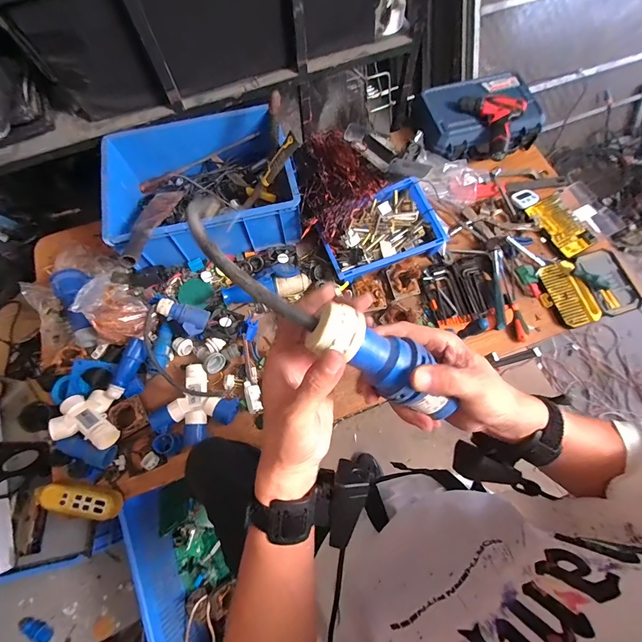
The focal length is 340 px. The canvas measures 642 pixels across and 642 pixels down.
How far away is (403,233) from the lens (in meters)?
0.91

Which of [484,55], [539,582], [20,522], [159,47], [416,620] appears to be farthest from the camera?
[484,55]

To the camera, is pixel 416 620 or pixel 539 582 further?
pixel 416 620

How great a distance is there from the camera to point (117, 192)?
928 mm

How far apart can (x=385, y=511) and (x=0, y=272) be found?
1.67 m

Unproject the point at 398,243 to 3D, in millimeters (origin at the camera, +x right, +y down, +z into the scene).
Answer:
(208, -208, 907)

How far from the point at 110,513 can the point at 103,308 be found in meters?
0.46

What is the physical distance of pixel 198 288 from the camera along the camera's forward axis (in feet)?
3.06

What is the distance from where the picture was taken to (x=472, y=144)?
1.02 metres

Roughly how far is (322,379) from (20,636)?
1.94 meters

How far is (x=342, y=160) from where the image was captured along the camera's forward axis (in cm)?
85.3

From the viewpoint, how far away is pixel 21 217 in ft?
5.32

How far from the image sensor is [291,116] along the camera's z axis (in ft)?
4.32

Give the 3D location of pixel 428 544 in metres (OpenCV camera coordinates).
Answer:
(0.122, 0.253, 0.382)

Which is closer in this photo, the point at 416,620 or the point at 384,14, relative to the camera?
the point at 416,620

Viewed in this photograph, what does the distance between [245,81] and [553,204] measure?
981 millimetres

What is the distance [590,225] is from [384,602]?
1.19 m

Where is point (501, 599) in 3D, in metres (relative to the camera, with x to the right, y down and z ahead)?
(0.133, 0.206, 0.249)

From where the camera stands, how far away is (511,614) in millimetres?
233

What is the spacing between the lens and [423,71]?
73.62 inches

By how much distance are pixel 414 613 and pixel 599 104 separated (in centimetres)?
284.6

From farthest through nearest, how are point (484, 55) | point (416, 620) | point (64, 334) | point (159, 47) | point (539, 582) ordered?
1. point (484, 55)
2. point (64, 334)
3. point (159, 47)
4. point (416, 620)
5. point (539, 582)

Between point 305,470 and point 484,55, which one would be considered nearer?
point 305,470
